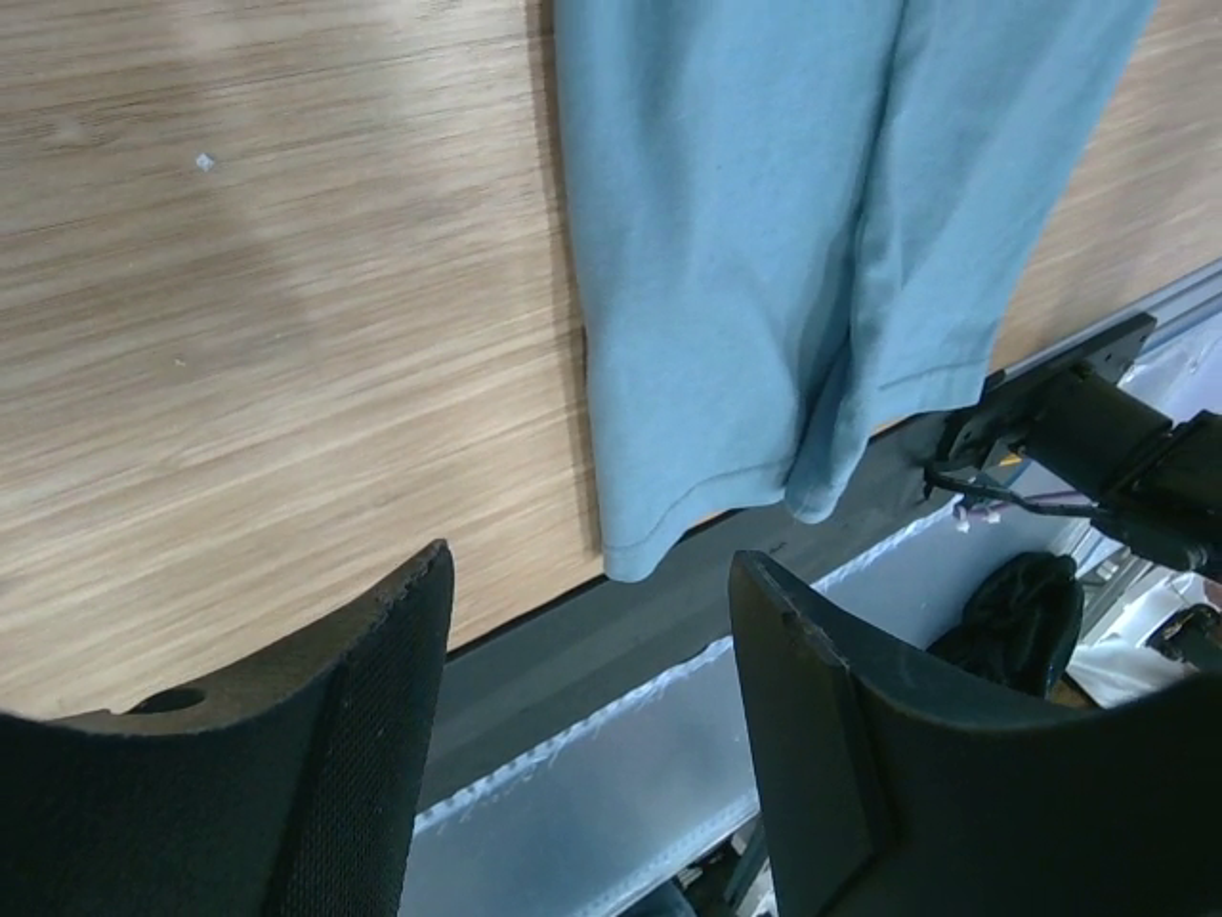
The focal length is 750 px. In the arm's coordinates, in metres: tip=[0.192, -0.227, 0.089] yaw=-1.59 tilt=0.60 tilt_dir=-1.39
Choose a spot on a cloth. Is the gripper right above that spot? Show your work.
Cloth: pixel (812, 186)
Spot straight below the gripper: (432, 360)
Error right in the picture ≈ 0.130 m
Error up in the picture ≈ 0.017 m
Picture right, in the arm's axes = (cos(yaw), sin(yaw)) = (cos(-1.59), sin(-1.59)) = (-0.019, -1.000)
Picture up, in the arm's axes = (-sin(yaw), cos(yaw)) = (1.000, -0.019)
Move = error right × picture right + error up × picture up = 0.130 × (-0.019, -1.000) + 0.017 × (1.000, -0.019) = (0.015, -0.130) m
Goal = tip + move = (0.192, -0.227) + (0.015, -0.130) = (0.207, -0.357) m
Distance to move = √(0.015² + (-0.130)²) = 0.131 m
Lined up (within 0.02 m)? 0.131 ≥ 0.02, so no
